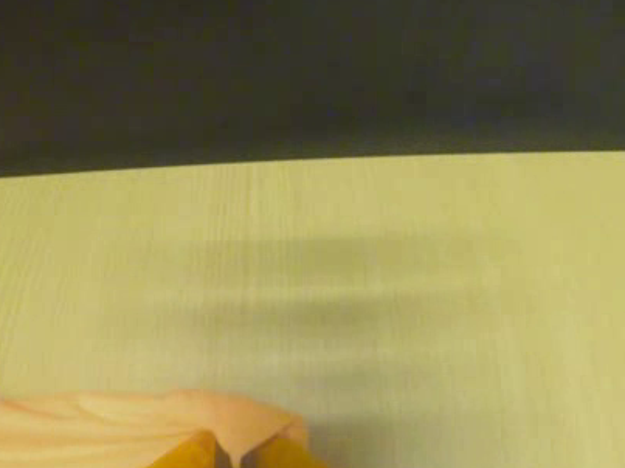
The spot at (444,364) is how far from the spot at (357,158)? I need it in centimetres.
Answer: They're about 18.9 centimeters apart.
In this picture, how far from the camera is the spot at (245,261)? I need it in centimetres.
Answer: That's 31.2 centimeters.
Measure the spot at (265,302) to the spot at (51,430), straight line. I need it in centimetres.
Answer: I get 14.9 centimeters.
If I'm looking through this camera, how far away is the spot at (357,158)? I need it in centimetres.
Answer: I'd say 37.7 centimeters.
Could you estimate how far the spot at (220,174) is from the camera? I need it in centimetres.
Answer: Around 36.4 centimeters.
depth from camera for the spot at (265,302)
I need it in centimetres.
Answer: About 29.3 centimeters from the camera.
